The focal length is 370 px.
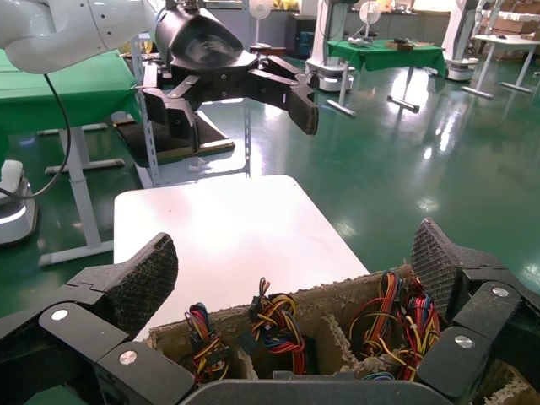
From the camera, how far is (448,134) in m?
3.496

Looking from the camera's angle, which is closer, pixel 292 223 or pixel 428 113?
pixel 292 223

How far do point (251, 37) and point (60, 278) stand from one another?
5.119 metres

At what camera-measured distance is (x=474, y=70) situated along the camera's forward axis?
578.3 centimetres

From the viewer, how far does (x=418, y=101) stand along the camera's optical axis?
4.377 m

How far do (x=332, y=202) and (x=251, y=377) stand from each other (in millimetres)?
2043

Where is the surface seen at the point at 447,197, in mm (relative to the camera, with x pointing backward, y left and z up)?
(-2556, -1237, 38)

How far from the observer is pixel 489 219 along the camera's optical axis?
2.353 meters

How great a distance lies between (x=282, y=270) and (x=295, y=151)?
7.495ft

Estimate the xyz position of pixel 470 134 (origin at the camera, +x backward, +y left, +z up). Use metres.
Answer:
(-3.529, -1.928, 0.654)

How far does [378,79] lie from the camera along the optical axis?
16.541ft

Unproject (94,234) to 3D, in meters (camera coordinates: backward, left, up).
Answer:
(-1.635, 0.782, -0.145)

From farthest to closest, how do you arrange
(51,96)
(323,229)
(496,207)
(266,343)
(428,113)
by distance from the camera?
(428,113)
(496,207)
(51,96)
(323,229)
(266,343)

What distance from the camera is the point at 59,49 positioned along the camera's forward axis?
51.7cm

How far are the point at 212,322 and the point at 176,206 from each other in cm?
64.4

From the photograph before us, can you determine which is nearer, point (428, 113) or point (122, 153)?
point (122, 153)

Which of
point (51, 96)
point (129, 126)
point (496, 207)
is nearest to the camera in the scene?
point (51, 96)

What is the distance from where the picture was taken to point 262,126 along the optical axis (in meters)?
3.421

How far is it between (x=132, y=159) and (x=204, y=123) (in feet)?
2.540

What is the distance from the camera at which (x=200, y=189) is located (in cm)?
109.4

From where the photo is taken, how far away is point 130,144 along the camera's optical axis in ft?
5.959

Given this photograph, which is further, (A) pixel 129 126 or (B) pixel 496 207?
(B) pixel 496 207

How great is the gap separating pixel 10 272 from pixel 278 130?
2349 mm
